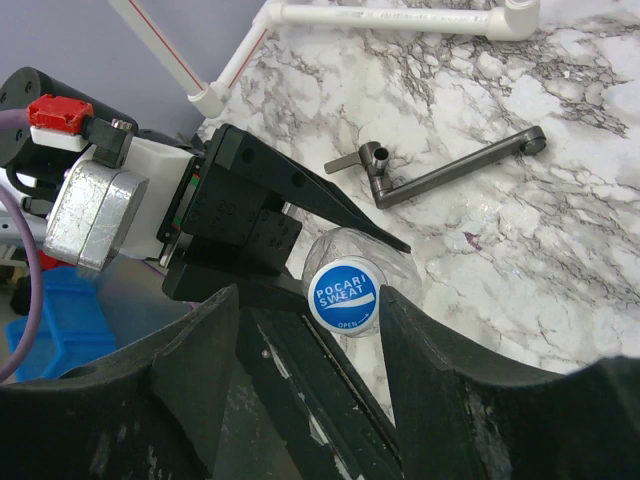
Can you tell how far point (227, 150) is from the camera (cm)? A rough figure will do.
19
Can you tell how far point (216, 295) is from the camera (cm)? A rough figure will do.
13
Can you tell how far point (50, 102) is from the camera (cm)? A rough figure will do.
15
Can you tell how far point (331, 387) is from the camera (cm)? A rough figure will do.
50
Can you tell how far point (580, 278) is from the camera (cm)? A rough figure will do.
37
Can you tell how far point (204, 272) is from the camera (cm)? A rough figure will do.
20
